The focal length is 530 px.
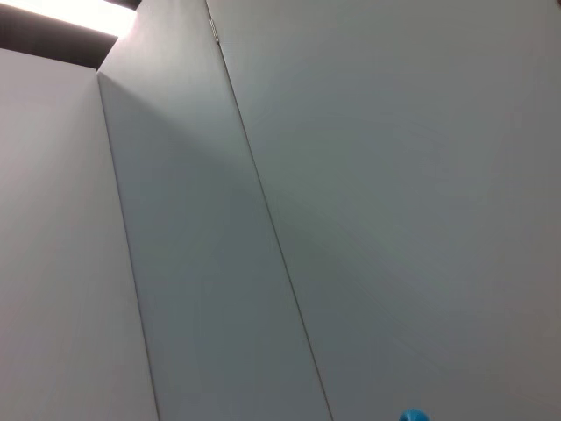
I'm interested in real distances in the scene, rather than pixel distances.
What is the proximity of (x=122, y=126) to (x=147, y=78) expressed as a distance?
0.410 ft

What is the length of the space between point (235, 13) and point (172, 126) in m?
0.226

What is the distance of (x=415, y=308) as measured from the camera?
1.755 ft

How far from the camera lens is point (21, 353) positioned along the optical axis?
0.806m

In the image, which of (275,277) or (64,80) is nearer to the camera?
(275,277)

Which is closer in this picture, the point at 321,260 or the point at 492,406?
the point at 492,406

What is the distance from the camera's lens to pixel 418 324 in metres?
0.531

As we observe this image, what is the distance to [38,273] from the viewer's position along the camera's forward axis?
875 mm

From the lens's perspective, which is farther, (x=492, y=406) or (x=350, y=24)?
(x=350, y=24)

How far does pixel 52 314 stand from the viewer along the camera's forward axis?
0.861 meters

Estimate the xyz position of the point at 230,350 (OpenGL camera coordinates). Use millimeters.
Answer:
(-79, -198, -759)

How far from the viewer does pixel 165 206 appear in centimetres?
91.4

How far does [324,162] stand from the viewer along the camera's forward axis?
2.091 ft

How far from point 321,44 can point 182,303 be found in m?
0.460

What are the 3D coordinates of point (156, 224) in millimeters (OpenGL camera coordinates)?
(-229, -22, -935)

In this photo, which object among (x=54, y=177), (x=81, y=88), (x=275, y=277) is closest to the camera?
(x=275, y=277)

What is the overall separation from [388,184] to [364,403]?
239mm

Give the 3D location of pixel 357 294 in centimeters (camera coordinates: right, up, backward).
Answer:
(7.9, -9.2, -59.1)

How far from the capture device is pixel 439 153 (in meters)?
0.523

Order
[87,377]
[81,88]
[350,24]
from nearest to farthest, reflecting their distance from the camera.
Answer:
[350,24] → [87,377] → [81,88]

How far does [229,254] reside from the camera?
2.527 feet

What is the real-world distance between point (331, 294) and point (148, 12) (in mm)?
671

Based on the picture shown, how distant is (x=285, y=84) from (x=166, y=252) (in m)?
0.371
